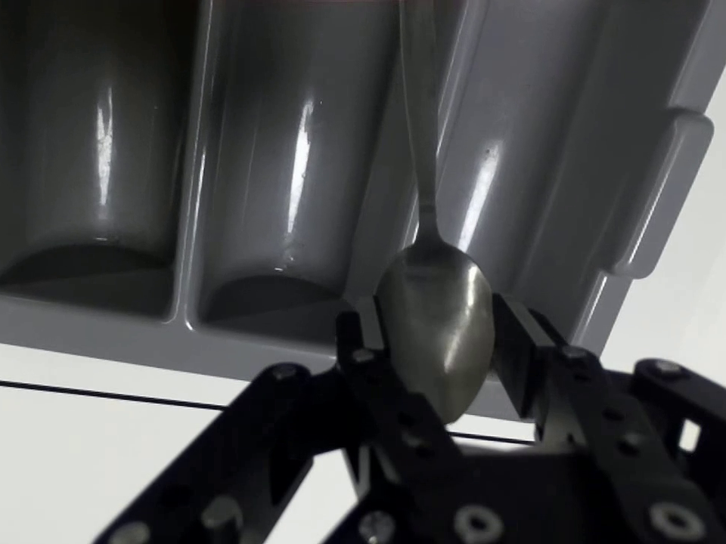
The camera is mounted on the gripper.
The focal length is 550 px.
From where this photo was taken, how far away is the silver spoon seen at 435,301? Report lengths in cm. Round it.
16 centimeters.
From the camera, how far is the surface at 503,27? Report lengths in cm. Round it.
35 centimeters.
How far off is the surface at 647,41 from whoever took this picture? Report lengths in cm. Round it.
32 centimeters.
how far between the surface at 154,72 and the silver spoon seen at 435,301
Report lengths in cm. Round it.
28 centimeters.
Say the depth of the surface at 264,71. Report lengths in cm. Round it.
35 centimeters.
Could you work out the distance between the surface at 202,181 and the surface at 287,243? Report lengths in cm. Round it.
10 centimeters.
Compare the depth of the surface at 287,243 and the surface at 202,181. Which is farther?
The surface at 287,243.
